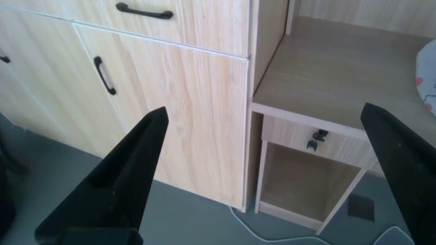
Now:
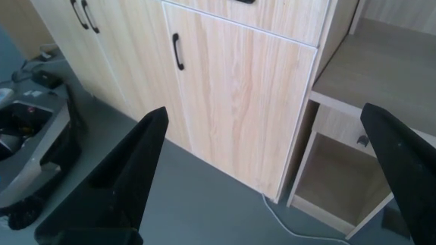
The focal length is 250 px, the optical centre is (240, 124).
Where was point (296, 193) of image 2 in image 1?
[261, 200]
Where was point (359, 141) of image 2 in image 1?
[308, 145]
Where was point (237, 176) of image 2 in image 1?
[199, 192]
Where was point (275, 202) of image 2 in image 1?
[243, 211]
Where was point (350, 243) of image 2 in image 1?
[321, 238]
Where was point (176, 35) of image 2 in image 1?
[98, 58]
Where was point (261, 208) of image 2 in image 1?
[230, 220]
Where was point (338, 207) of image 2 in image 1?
[304, 205]
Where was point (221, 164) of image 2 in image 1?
[180, 184]
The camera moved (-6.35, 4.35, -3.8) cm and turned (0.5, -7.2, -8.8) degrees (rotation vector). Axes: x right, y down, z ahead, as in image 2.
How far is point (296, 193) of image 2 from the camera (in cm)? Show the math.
Match in image 1: (261, 200)
Lens distortion: small
With the camera's turn undone = (261, 200) rotated by (-0.5, 7.2, 8.8) degrees = (281, 208)
Shift in x = 281 - 296 = -15 px
Pixels from centre = 281 - 240 = 41 px
Depth = (focal length × move right - pixels from centre × move ahead) / shift = (250 × (-6.35) - 41 × (-3.8)) / (-15) = (-1587.5 - (-155.8)) / (-15) = -1431.7 / (-15) = 95.4 cm
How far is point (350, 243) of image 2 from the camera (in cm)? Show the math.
Match in image 1: (321, 238)
Lens distortion: small
With the camera's turn undone = (321, 238) rotated by (-0.5, 7.2, 8.8) degrees = (338, 260)
Shift in y = 260 - 243 = 17 px
Pixels from centre = 260 - 124 = 136 px
Depth = (focal length × move down - pixels from centre × move ahead) / shift = (250 × 4.35 - 136 × (-3.8)) / 17 = (1087.5 - (-516.8)) / 17 = 1604.3 / 17 = 94.4 cm
